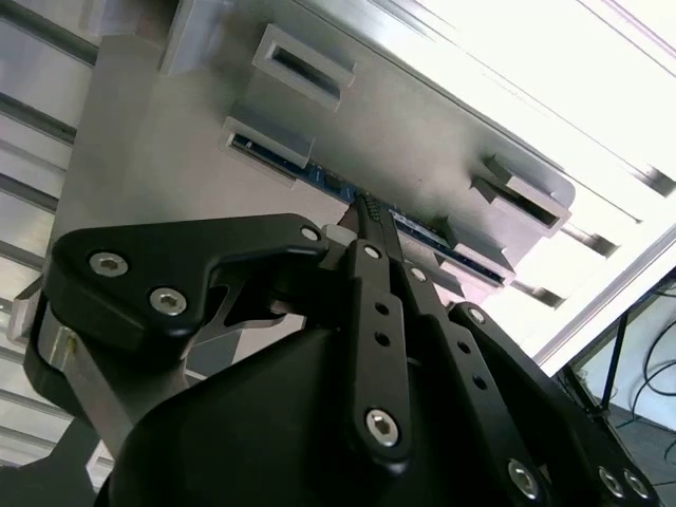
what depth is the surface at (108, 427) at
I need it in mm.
71 millimeters
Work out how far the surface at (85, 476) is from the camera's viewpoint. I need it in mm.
107 millimeters
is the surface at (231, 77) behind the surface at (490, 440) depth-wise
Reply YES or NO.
YES
